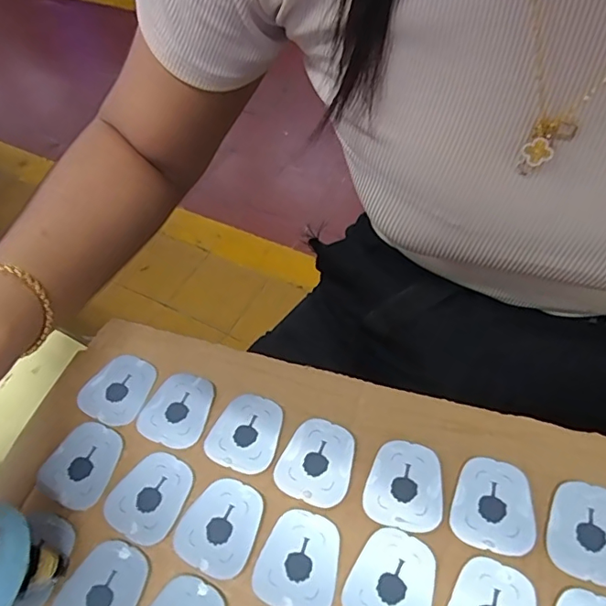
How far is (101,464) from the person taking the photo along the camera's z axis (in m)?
0.25

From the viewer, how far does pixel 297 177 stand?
151.8 centimetres

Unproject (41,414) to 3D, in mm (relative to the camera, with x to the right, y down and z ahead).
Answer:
(-139, 59, 272)

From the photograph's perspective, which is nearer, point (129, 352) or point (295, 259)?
point (129, 352)

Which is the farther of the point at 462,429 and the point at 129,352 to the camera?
the point at 129,352

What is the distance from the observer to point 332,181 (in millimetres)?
1529

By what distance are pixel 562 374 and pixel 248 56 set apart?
0.29 metres

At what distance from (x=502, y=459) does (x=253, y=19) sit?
0.785 ft

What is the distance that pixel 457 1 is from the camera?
199 mm

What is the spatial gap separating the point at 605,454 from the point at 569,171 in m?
0.13

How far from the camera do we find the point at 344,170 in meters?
1.58

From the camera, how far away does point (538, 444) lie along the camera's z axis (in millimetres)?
242

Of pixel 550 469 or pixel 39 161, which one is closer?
pixel 550 469

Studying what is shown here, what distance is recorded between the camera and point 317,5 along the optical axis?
0.720 ft

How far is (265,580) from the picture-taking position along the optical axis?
212 millimetres

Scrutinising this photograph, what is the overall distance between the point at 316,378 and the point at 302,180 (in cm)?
131.3

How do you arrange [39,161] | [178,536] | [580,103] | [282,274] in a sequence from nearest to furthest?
1. [580,103]
2. [178,536]
3. [282,274]
4. [39,161]

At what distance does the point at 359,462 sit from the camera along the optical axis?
240mm

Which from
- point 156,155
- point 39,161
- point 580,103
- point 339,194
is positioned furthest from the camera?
point 39,161

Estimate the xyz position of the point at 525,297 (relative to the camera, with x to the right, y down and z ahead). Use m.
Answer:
(0.149, -0.003, 0.342)

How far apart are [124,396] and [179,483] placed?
0.06 metres

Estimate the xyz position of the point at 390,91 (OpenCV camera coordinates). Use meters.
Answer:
(0.040, -0.096, 0.231)
